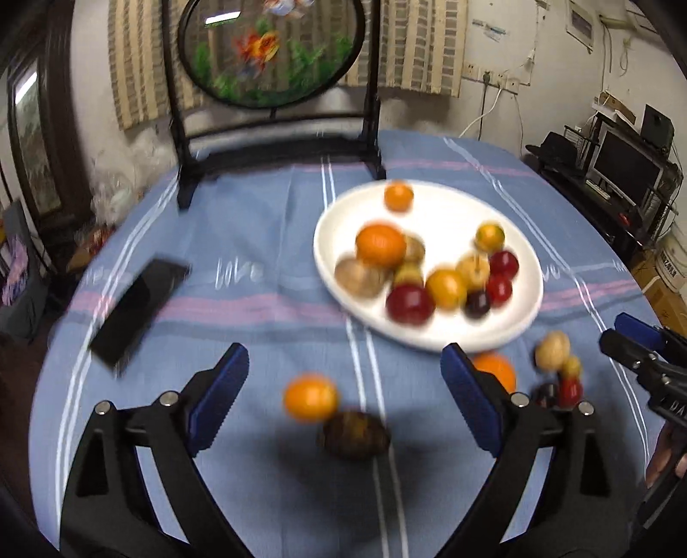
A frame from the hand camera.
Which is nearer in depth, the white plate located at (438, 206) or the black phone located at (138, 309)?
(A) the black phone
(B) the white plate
(A)
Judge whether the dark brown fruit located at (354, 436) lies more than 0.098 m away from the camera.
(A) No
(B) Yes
(B)
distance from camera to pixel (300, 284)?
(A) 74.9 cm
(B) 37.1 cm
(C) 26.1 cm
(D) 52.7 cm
(C)
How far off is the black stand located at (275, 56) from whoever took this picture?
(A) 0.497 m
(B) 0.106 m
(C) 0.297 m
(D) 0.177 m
(C)
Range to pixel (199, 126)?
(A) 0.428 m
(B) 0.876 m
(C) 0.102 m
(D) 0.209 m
(B)
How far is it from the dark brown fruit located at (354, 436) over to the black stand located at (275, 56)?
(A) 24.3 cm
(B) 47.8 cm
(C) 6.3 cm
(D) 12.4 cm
(B)
